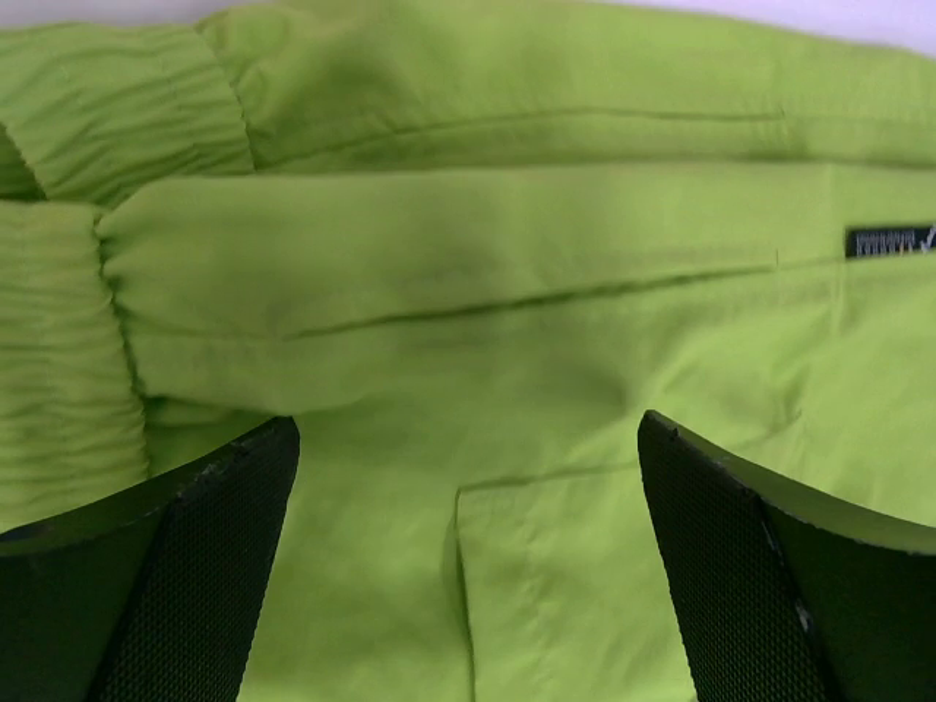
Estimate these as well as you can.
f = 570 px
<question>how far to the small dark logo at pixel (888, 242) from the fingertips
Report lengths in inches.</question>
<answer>7.4</answer>
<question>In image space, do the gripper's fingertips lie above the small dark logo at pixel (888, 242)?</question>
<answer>no</answer>
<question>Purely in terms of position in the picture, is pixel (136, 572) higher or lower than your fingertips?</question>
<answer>lower</answer>
